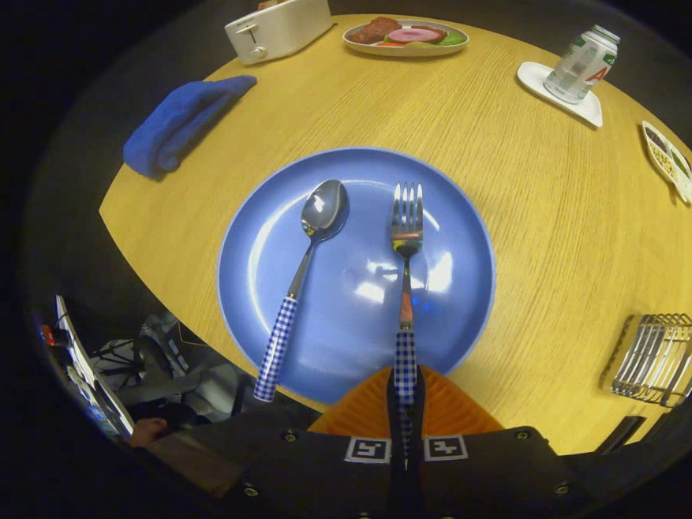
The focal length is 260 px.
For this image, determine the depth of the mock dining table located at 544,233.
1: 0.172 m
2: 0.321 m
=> 1: 0.172 m
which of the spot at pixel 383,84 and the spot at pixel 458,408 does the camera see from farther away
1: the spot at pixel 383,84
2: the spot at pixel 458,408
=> 1: the spot at pixel 383,84
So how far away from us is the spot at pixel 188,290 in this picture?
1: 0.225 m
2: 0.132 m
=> 1: 0.225 m
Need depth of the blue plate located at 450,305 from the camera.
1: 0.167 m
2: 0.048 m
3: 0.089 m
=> 1: 0.167 m
